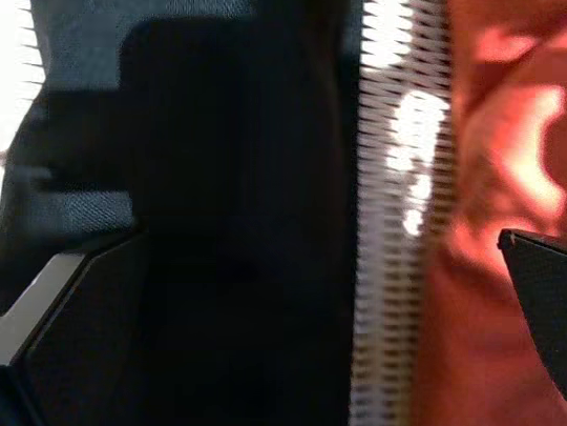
the depth at the spot at [269, 409], in millimetres? Number only.
Answer: 135
Along the viewing direction, how far away is the spot at [88, 101], in millimetres? Number only.
Answer: 107
In this picture, how far from the camera is the spot at [91, 106], in millimetres? Number only.
Answer: 107
